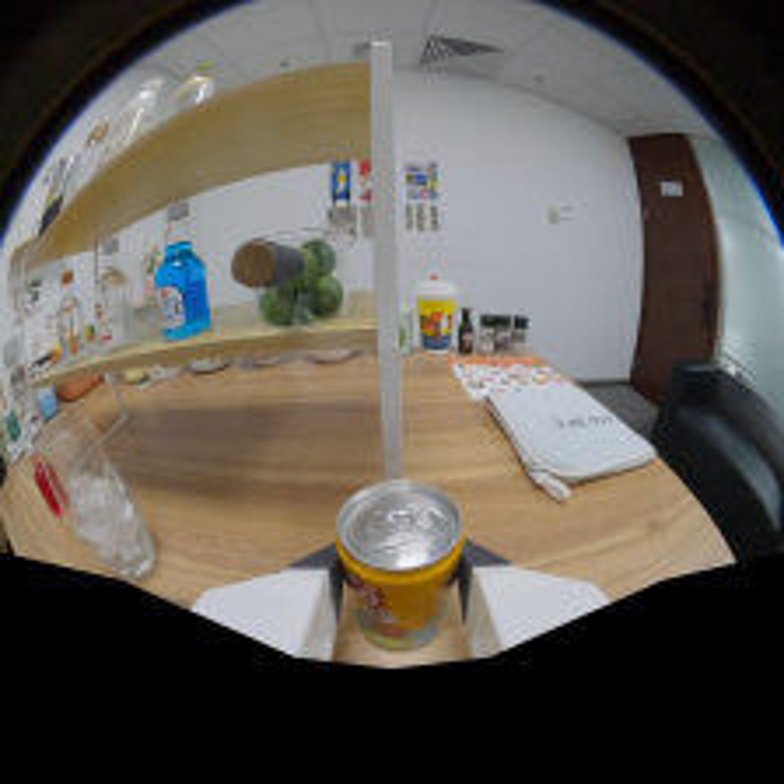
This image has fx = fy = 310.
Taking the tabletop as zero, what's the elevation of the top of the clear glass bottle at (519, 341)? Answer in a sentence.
Measured up from the tabletop, the highest point of the clear glass bottle at (519, 341) is at 0.068 m.
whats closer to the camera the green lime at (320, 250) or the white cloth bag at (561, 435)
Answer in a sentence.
Looking at the green lime at (320, 250) and the white cloth bag at (561, 435), what sits nearer the lens is the green lime.
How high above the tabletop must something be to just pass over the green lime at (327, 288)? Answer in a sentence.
Measured up from the tabletop, the highest point of the green lime at (327, 288) is at 0.185 m.
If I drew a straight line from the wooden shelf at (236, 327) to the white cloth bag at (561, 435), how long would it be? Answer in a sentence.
The white cloth bag at (561, 435) lies at a distance from the wooden shelf at (236, 327) of about 0.329 m.
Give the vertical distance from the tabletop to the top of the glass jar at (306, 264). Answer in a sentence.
The top of the glass jar at (306, 264) is 0.212 m above the tabletop.
